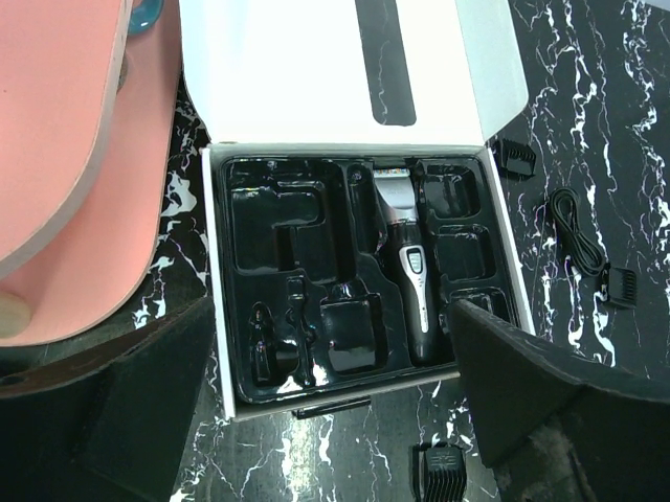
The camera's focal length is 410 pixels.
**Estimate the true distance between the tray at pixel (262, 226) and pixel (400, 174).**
Around 14.0 cm.

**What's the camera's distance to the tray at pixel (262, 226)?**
Somewhere near 36.7 cm.

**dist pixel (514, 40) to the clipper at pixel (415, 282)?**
Around 23.8 cm.

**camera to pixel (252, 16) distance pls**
The camera is 35.2 cm from pixel (252, 16).

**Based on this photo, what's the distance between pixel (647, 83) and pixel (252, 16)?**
Just about 58.2 cm.

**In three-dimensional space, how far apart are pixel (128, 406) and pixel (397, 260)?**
About 28.8 cm, straight-line.

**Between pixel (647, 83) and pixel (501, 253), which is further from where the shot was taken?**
My answer is pixel (647, 83).

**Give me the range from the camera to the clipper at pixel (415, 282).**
35.5 cm or so.

